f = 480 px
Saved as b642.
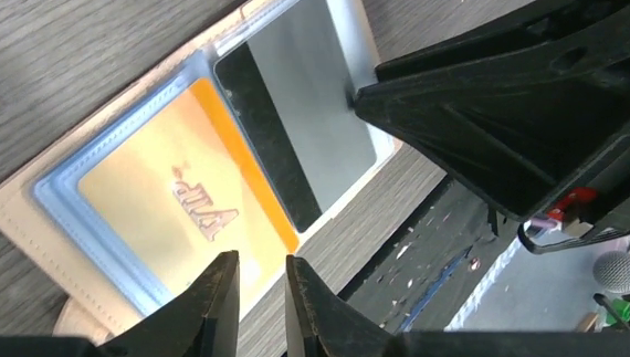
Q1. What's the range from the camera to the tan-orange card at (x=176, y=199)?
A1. around 16.2 centimeters

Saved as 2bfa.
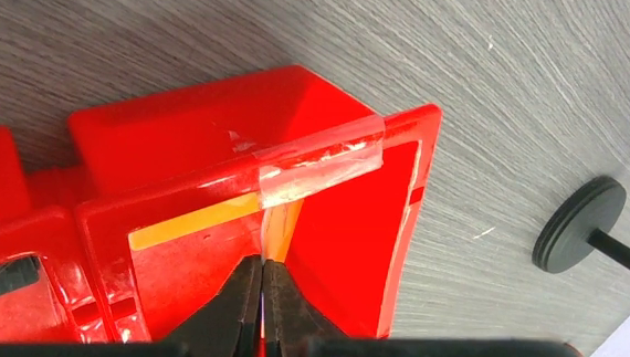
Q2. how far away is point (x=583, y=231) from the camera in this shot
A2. around 47.9 centimeters

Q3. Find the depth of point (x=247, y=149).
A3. around 15.0 centimeters

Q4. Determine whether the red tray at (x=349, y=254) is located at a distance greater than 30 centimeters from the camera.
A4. no

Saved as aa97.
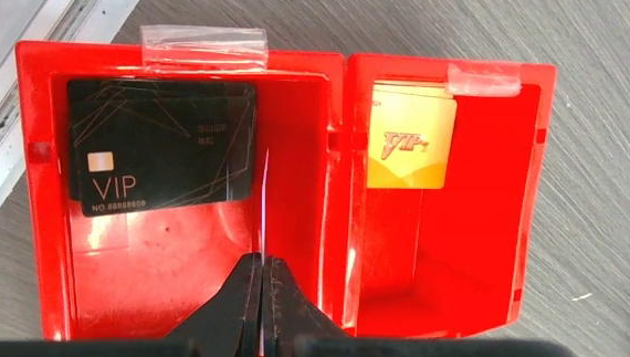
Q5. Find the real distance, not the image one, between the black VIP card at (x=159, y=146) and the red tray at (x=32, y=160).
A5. around 7.7 centimeters

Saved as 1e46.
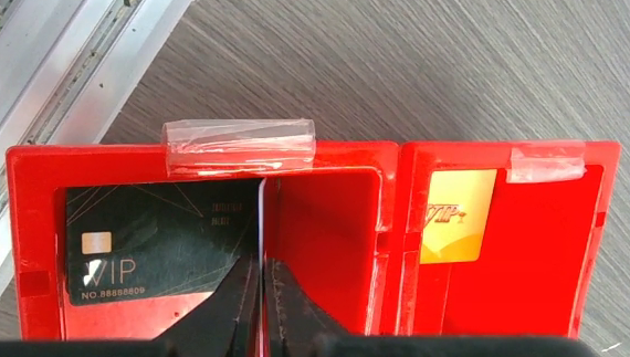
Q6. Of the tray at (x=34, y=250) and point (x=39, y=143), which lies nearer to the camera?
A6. the tray at (x=34, y=250)

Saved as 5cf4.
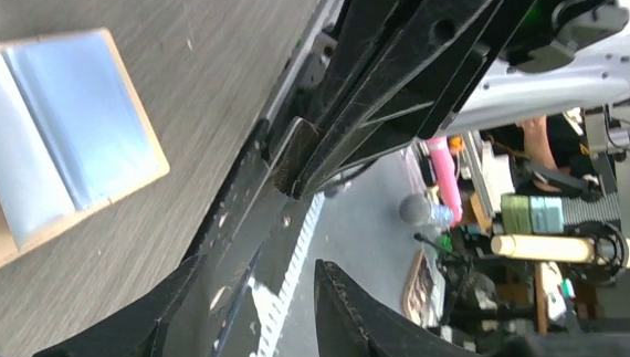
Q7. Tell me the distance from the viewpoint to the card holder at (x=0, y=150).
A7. around 21.8 centimeters

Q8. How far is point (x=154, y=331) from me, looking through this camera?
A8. around 8.2 centimeters

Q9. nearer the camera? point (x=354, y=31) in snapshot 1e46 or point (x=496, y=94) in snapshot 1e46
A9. point (x=354, y=31) in snapshot 1e46

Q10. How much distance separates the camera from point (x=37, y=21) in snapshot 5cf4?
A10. around 26.7 centimeters

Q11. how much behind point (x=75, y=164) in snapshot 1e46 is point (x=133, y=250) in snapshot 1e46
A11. around 6.3 centimeters

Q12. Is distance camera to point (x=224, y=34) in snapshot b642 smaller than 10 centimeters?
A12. no

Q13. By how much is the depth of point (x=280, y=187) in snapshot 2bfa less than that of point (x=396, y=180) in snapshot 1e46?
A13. 3.1 centimeters

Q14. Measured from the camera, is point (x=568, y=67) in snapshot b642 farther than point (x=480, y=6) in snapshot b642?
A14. no

